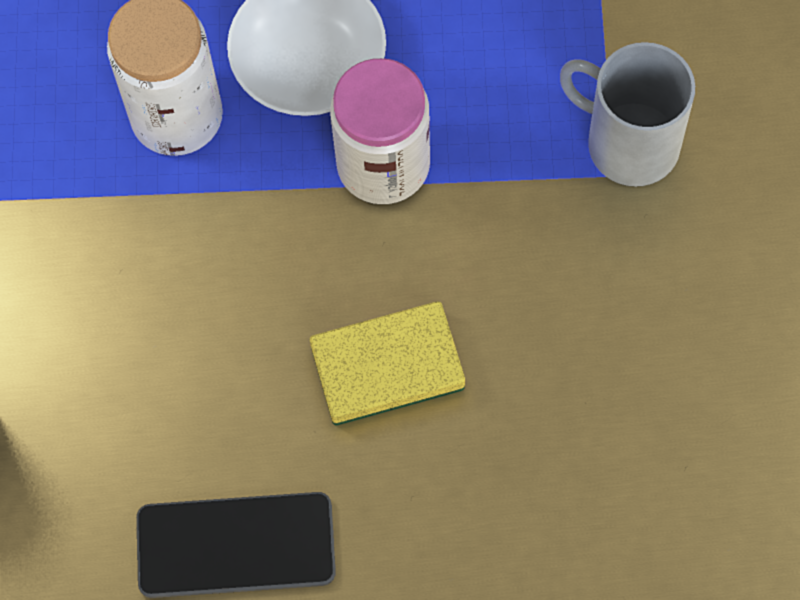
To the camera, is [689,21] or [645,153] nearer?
[645,153]

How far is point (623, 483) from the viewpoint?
1.683 meters

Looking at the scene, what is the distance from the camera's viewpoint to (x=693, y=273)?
174.5cm

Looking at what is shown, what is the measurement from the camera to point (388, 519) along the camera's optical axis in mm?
1676

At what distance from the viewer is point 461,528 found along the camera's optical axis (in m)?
1.672

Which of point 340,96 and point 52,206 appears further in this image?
point 52,206

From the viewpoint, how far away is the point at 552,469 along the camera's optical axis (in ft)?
5.538

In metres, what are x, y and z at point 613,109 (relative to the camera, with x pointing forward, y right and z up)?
(1.794, 0.185, 0.165)

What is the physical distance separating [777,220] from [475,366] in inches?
11.38

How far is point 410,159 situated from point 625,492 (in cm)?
32.3

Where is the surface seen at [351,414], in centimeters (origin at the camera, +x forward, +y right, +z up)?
(168.7, -4.0, -9.3)

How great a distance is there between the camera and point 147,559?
1.660 meters

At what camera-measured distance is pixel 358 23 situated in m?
1.817

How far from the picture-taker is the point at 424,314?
1.710 m

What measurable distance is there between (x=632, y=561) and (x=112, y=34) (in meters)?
0.594

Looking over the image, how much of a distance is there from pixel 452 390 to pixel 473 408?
23 mm

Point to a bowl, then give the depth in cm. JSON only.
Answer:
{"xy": [301, 49], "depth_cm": 182.0}

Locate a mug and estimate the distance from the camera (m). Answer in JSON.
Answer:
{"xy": [638, 100], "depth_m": 1.789}
